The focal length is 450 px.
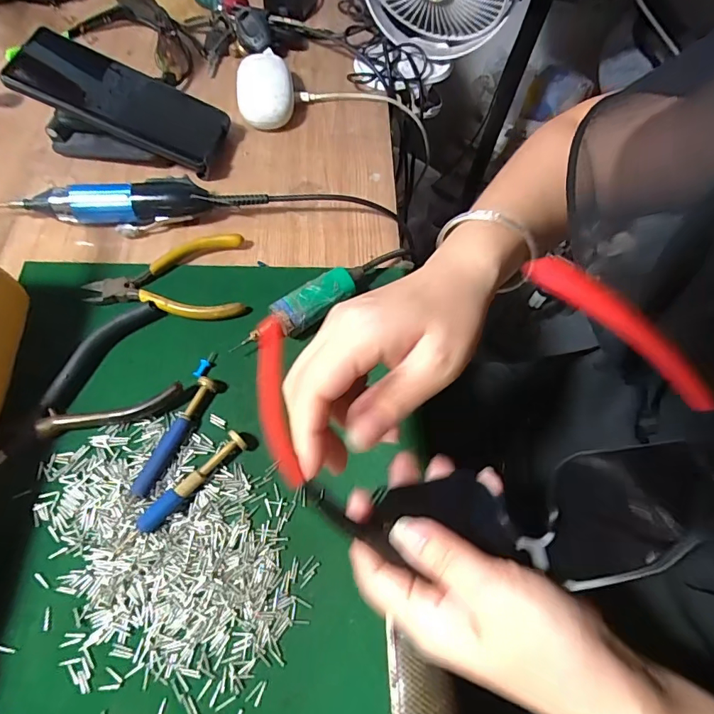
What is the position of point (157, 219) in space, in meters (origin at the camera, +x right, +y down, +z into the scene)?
(-0.169, -0.117, 0.379)

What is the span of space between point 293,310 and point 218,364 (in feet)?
0.229

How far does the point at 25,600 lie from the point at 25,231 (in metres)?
0.292

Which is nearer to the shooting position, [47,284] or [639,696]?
[639,696]

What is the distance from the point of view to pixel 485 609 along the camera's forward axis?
0.618 ft

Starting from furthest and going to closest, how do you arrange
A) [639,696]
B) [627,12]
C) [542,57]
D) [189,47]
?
[542,57], [627,12], [189,47], [639,696]

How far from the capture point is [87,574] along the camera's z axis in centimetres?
27.0

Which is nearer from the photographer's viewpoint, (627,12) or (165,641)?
(165,641)

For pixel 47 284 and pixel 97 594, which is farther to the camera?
pixel 47 284

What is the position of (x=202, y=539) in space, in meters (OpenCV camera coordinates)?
(-0.095, 0.112, 0.281)

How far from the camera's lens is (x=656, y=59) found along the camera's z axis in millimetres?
906

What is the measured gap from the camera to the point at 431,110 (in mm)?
530

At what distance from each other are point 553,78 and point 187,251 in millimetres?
1251

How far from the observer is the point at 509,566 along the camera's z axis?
0.199m

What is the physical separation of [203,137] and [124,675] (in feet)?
1.372

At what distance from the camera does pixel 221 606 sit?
10.46 inches

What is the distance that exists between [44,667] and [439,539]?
22.9 cm

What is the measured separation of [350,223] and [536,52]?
3.383 ft

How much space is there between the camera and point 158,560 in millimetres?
274

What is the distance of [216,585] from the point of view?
0.885 ft

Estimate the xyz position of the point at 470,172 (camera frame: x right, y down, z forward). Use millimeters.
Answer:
(338, -552, 1325)

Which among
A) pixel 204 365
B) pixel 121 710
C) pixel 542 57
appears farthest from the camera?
pixel 542 57

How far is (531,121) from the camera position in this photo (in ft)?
4.079
